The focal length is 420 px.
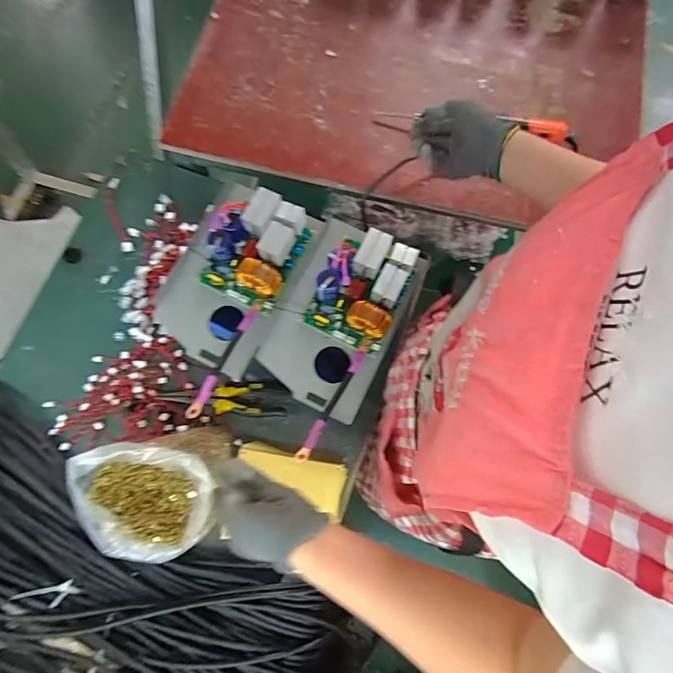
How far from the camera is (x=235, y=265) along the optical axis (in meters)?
0.621

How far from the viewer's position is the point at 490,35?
809 mm

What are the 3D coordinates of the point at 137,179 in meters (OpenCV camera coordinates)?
(-0.361, -0.284, 0.767)

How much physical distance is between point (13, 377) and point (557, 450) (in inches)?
30.75

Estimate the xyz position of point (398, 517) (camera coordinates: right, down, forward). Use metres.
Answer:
(0.081, 0.236, 0.548)

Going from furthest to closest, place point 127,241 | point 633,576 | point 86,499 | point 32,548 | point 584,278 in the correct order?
point 127,241 > point 32,548 > point 86,499 > point 584,278 > point 633,576

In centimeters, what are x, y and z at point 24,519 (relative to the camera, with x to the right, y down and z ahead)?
(-45.0, 26.4, 60.9)

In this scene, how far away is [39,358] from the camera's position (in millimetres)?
685

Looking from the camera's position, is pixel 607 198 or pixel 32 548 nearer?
pixel 607 198

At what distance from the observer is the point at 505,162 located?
514mm

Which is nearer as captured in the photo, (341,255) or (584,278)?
(584,278)

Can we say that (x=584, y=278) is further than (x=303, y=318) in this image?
No

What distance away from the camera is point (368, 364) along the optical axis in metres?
0.600

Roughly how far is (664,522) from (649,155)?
0.203 m

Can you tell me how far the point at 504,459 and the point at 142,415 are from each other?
58.1cm

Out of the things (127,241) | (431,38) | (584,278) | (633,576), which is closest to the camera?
(633,576)

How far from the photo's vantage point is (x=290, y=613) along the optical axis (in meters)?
0.582

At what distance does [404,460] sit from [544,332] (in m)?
0.294

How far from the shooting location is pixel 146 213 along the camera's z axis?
0.767 m

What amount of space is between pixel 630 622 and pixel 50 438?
2.402 ft

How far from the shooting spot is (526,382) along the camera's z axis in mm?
239

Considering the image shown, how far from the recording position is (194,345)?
0.619 metres

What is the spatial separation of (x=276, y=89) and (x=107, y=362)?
21.55 inches
